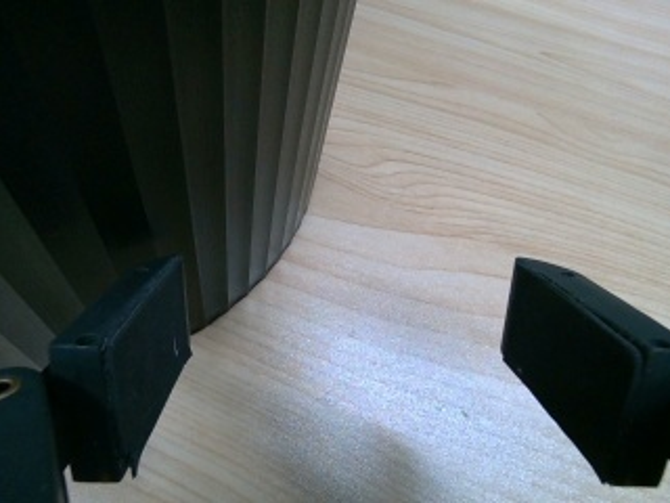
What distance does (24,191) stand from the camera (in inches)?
2.56

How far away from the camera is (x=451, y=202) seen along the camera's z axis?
186mm

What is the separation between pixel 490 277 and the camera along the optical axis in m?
0.167

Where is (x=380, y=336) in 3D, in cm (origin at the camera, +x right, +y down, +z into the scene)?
(1.4, 2.7, 14.7)

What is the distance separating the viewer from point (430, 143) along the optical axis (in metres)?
0.206

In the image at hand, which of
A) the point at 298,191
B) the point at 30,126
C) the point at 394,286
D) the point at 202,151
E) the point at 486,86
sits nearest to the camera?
the point at 30,126

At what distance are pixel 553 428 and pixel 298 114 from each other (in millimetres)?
115

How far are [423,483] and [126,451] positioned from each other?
3.43 inches

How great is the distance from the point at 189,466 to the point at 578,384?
0.094 meters

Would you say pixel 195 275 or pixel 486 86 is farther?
pixel 486 86

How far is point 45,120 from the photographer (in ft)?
0.193

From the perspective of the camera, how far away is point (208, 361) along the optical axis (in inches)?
5.27

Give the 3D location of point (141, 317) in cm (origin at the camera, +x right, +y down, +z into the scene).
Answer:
(-2.9, 1.0, 6.7)

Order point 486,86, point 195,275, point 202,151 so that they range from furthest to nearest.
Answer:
point 486,86 → point 195,275 → point 202,151

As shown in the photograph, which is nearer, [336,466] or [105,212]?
[105,212]

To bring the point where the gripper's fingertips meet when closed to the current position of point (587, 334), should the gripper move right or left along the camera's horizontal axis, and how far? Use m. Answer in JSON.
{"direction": "right", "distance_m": 0.038}

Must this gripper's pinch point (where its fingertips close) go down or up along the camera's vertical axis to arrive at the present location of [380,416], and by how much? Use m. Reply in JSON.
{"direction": "down", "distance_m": 0.041}

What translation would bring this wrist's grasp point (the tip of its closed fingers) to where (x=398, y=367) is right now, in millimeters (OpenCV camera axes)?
(18, 29, 29)

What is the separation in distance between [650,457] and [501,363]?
0.077 m

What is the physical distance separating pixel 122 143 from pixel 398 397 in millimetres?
104

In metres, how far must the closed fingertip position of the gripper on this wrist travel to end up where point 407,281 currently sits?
0.053

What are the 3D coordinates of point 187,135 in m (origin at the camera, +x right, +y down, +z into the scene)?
(-0.026, -0.020, 0.078)

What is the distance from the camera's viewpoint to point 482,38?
0.880 ft

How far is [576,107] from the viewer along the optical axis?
0.238 m

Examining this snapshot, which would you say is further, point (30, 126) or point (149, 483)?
point (149, 483)

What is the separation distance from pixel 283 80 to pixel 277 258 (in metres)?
0.075

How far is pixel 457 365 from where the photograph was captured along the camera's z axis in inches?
5.69
